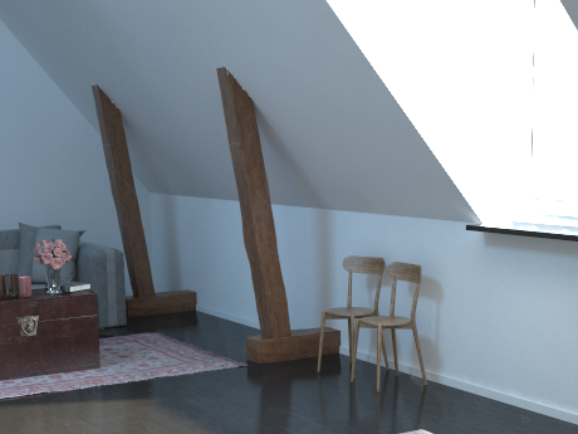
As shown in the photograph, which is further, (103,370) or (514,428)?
(103,370)

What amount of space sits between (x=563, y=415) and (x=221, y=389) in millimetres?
1943

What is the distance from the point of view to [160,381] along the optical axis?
664 cm

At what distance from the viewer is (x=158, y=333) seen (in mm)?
8210

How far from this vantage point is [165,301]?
30.1 feet

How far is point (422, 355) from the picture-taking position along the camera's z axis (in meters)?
6.62

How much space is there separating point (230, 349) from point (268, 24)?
2466 millimetres

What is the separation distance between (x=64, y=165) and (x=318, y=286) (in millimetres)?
3078

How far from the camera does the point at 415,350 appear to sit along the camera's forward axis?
6691 millimetres

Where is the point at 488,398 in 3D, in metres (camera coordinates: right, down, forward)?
(1.09, 0.99, 6.11)

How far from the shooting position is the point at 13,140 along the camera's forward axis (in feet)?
30.8

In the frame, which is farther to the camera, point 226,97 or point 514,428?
point 226,97

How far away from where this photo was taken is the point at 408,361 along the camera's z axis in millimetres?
6749

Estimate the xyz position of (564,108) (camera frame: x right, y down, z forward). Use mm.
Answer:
(4757, -1845, 19758)

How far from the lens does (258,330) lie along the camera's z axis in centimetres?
833

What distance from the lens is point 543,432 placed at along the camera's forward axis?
541 cm

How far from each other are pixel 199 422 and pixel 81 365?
5.14ft

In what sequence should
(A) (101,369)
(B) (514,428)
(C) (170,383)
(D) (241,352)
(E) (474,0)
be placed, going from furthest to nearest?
(D) (241,352) > (A) (101,369) > (C) (170,383) > (E) (474,0) > (B) (514,428)

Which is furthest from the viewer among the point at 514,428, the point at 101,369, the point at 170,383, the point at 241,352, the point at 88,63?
the point at 88,63

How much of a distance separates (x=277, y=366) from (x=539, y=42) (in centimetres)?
478

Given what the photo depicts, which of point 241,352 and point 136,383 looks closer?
point 136,383

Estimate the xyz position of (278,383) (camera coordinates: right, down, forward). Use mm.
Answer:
(-63, 983, 6555)

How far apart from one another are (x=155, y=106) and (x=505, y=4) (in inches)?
121
